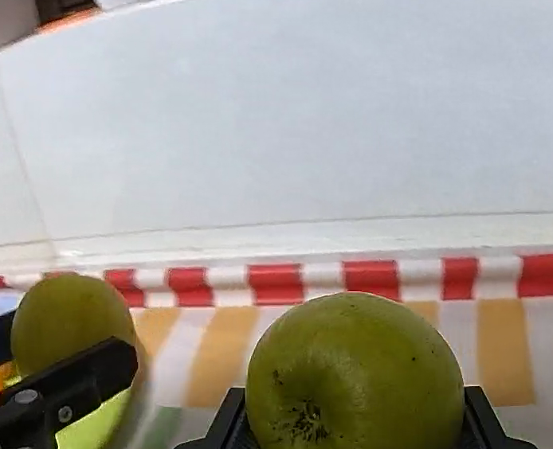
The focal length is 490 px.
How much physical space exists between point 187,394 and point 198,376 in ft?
0.06

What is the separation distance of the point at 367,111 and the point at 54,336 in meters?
0.26

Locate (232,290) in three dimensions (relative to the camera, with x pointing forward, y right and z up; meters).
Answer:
(0.402, -0.037, -0.054)

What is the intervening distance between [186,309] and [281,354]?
32.5cm

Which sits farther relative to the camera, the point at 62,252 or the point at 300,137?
the point at 62,252

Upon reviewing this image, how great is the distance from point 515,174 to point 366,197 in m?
0.12

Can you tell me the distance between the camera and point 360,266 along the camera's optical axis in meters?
0.36

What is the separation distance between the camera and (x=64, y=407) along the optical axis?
128 millimetres

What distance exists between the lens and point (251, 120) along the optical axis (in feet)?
1.16

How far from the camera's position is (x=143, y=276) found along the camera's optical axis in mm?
408

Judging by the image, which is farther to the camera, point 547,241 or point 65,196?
point 65,196

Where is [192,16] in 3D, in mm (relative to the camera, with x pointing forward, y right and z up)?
(323, -63, 147)

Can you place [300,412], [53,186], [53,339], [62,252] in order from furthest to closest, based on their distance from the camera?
[62,252]
[53,186]
[53,339]
[300,412]

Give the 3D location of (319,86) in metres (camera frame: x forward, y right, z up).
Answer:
(0.332, 0.028, 0.096)

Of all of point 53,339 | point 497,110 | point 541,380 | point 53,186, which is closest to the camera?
point 53,339

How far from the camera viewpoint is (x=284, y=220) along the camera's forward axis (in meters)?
0.39

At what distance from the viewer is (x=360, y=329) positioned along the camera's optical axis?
0.316 ft

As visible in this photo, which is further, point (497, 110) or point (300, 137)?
point (300, 137)

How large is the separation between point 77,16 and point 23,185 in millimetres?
162

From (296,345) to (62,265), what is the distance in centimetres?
40.0

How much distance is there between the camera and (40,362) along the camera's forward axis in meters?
0.15

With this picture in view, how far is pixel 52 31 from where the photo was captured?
34.6cm

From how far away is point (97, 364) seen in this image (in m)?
0.15
